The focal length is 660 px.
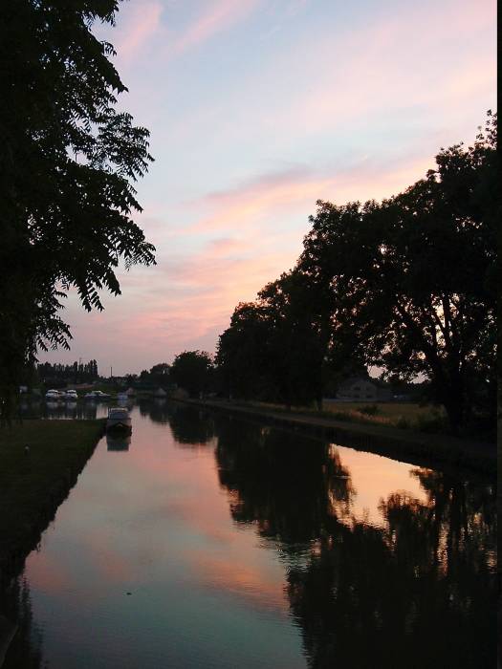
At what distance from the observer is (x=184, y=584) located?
11.0 metres

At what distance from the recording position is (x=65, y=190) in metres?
6.09

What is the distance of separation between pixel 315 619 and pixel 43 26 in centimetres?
801

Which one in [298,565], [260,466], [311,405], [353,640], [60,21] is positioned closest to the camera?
[60,21]

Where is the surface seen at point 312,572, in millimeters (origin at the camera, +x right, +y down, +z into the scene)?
(1079, 4207, 11617)

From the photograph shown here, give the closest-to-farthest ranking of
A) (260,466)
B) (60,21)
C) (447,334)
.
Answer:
(60,21) → (260,466) → (447,334)

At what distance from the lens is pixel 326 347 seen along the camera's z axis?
60594 millimetres

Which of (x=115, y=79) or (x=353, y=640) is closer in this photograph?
(x=115, y=79)

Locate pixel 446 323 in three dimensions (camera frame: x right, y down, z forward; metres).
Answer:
(10.24, -0.58, 34.59)

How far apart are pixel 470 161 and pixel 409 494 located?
14931mm

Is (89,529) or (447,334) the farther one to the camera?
(447,334)

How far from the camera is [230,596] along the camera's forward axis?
10328mm

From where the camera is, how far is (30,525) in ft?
44.5

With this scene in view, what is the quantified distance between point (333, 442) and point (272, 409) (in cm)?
3599

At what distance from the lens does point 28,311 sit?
7.95 meters

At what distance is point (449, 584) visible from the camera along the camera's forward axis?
11.0 m

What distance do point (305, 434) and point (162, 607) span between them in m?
35.0

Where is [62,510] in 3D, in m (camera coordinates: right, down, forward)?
(-4.87, 4.56, 17.02)

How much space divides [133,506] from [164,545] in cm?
476

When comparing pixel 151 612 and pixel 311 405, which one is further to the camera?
pixel 311 405

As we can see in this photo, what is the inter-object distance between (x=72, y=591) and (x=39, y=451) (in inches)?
684

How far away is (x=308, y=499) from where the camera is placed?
19188 mm

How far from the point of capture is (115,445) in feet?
120
